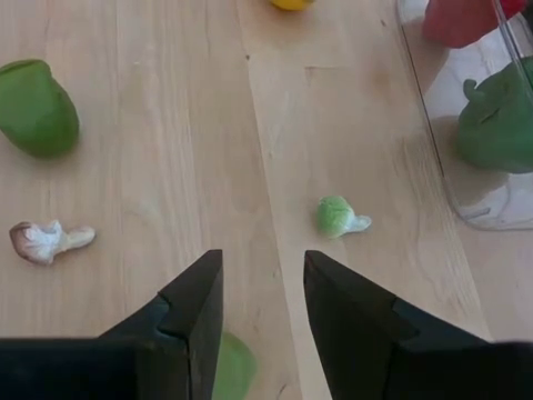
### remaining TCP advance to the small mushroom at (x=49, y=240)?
Something like 7.0 centimetres.

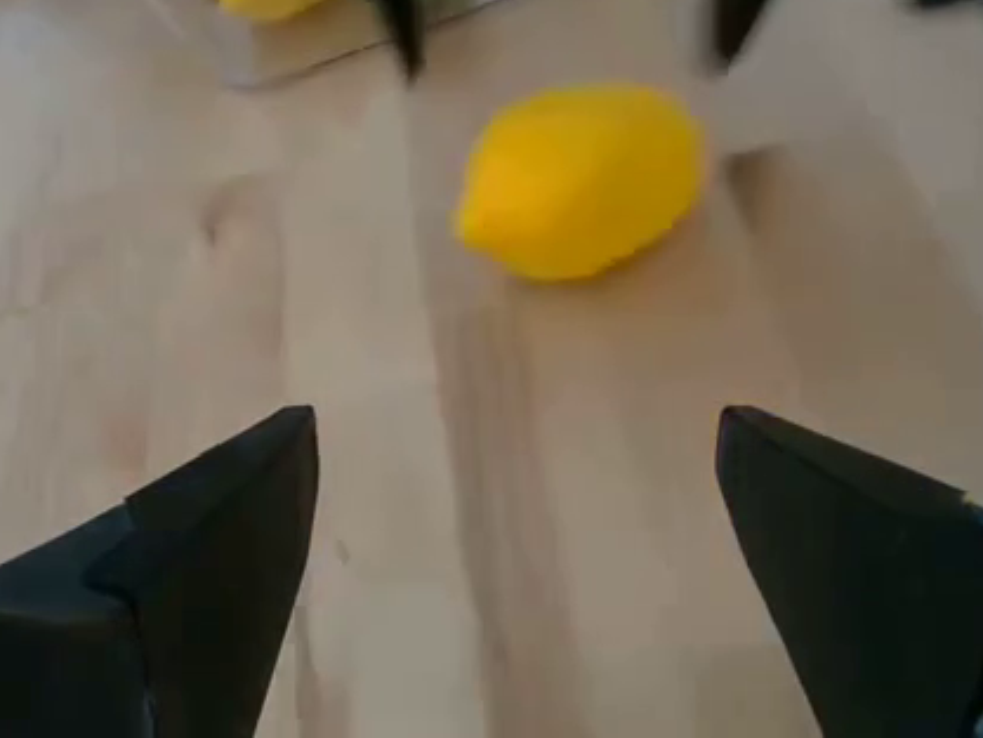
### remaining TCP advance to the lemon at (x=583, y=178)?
Something like 9.6 centimetres.

